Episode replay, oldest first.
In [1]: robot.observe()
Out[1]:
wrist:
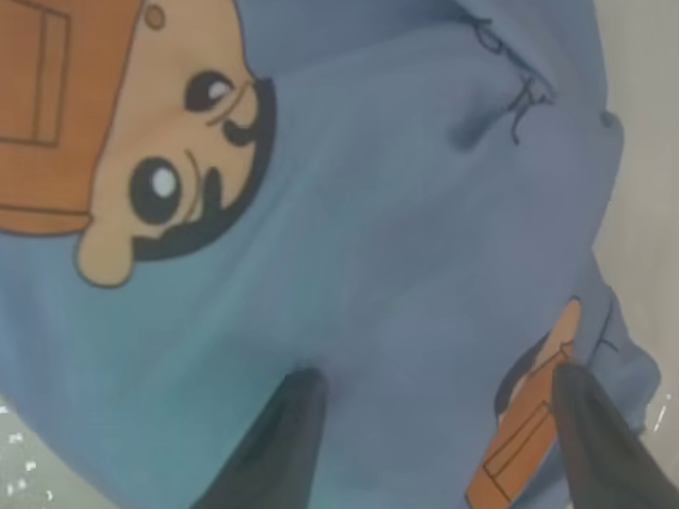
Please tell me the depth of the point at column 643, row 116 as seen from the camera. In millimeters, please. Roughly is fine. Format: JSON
{"answer_mm": 172}

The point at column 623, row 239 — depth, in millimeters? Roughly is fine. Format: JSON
{"answer_mm": 178}

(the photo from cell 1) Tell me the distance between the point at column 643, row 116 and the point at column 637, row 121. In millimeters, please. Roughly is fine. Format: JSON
{"answer_mm": 2}

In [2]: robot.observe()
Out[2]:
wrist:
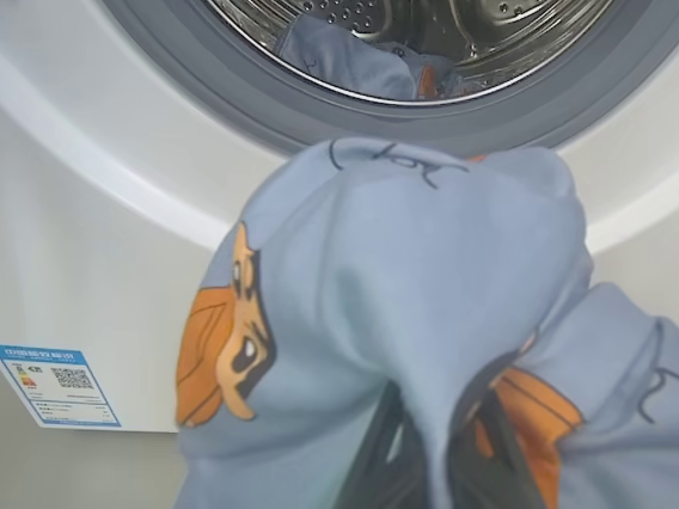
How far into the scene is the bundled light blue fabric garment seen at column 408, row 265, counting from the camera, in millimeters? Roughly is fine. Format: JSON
{"answer_mm": 96}

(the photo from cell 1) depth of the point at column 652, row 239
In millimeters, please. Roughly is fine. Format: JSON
{"answer_mm": 176}

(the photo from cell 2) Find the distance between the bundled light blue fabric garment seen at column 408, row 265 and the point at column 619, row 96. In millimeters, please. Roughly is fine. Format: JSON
{"answer_mm": 292}

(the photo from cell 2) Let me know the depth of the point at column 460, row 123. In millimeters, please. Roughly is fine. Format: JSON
{"answer_mm": 370}

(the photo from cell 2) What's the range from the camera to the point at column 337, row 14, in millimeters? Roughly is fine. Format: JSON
{"answer_mm": 495}

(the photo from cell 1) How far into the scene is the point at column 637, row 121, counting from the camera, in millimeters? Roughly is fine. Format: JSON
{"answer_mm": 172}

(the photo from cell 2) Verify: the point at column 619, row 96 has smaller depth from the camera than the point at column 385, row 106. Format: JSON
{"answer": true}

